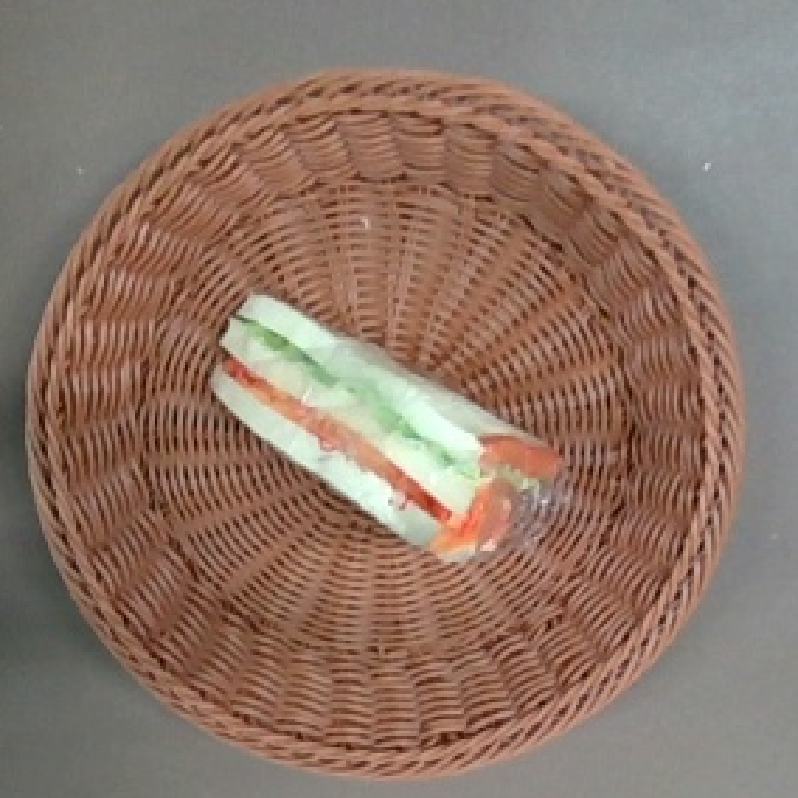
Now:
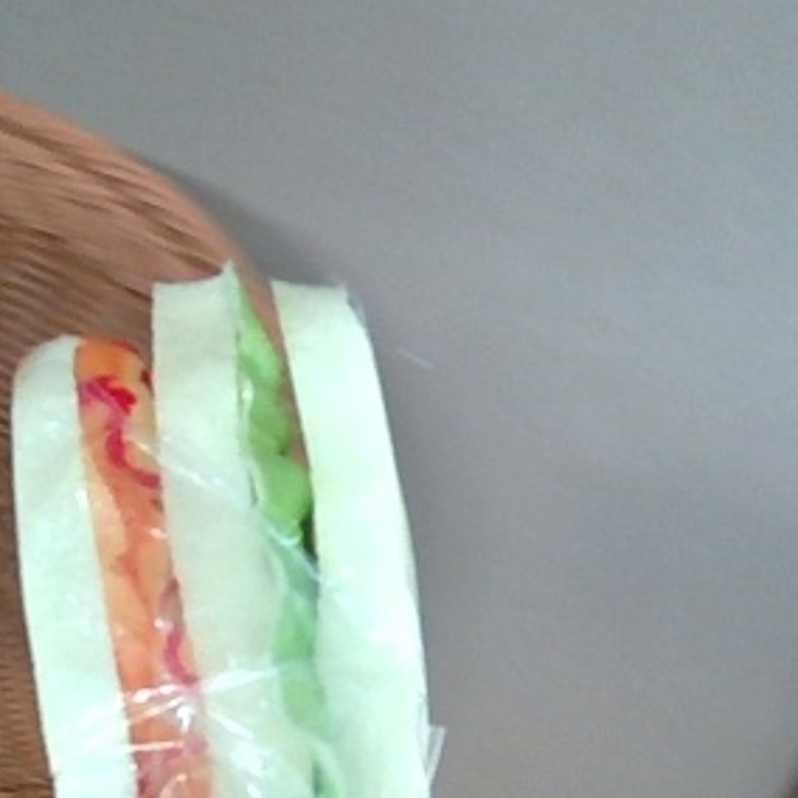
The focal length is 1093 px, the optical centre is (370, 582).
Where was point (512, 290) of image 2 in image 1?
[765, 77]
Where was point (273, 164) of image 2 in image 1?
[541, 54]
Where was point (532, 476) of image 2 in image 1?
out of view
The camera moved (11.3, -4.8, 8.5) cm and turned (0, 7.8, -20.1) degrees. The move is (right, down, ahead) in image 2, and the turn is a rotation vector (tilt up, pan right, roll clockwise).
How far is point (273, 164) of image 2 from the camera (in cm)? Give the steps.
Same point in image 1: (541, 54)
Lens distortion: small
Without the rotation = (541, 54) rotated by (0, -7.8, 20.1) degrees = (560, 129)
Shift in x = 560 - 273 = 287 px
Pixels from centre = 560 - 370 = 190 px
Depth = (focal length × move right - pixels from centre × move ahead) / shift = (1093 × 11.3 - 190 × 8.5) / 287 = (12350.9 - 1615) / 287 = 10735.9 / 287 = 37.4 cm
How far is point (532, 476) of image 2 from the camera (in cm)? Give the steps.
Same point in image 1: out of view, so can't triangulate
Depth ≈ 40.1 cm
